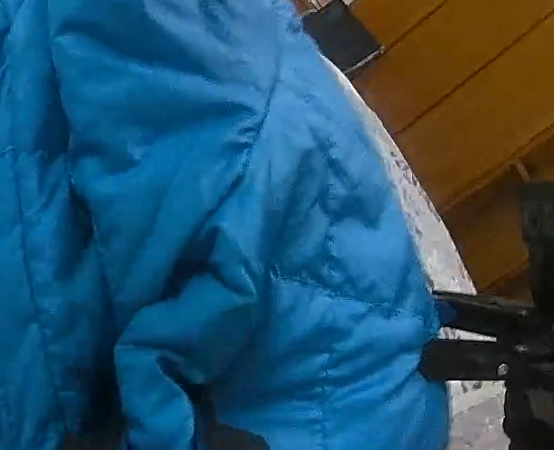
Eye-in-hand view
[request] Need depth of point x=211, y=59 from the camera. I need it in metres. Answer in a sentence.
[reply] The depth is 0.13 m.
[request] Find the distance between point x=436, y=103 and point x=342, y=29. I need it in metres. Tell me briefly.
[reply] 0.61 m or so.
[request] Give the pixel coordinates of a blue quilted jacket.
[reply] x=153, y=165
